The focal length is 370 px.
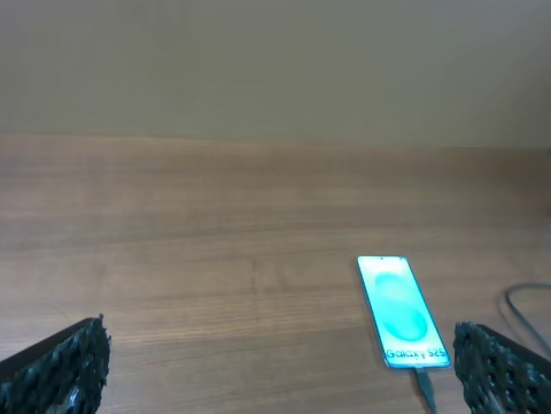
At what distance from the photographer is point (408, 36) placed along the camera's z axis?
1.935 ft

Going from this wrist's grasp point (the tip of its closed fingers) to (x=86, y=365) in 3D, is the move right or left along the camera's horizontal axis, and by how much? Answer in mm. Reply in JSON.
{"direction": "left", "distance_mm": 46}

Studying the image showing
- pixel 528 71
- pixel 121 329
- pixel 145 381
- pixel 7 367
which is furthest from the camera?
pixel 528 71

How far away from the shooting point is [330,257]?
475mm

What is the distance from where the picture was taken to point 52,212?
1.553ft

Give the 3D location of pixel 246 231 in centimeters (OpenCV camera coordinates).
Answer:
(-3.8, 3.2, 49.1)

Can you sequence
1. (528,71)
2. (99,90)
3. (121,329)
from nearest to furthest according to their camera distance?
(121,329) < (99,90) < (528,71)

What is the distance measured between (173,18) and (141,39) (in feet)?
0.181

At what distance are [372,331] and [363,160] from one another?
1.156 ft

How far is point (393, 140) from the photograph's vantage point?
2.376ft

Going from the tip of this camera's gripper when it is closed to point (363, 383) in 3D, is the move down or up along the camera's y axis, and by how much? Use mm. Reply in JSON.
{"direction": "down", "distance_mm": 135}

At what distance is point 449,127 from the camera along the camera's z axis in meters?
0.726

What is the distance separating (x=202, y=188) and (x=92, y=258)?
17.9cm

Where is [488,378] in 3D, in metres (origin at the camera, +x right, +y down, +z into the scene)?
(0.049, 0.040, 0.083)

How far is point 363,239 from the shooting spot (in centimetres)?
50.8

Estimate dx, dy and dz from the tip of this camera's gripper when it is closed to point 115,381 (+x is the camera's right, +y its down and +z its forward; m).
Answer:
(-0.142, 0.118, 0.232)

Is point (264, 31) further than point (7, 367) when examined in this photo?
Yes

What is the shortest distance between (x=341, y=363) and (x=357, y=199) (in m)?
0.277

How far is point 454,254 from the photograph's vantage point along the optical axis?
19.92 inches

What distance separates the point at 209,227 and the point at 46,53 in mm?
335

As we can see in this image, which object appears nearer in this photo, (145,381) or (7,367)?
(7,367)

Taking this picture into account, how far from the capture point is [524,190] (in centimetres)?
66.6

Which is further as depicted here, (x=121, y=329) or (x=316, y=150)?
(x=316, y=150)

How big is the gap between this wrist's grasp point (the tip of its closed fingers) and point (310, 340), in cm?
30.5

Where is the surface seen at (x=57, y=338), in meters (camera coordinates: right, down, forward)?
(-0.045, 0.027, 0.079)

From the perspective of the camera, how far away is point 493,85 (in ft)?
2.223

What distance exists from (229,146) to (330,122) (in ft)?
0.614
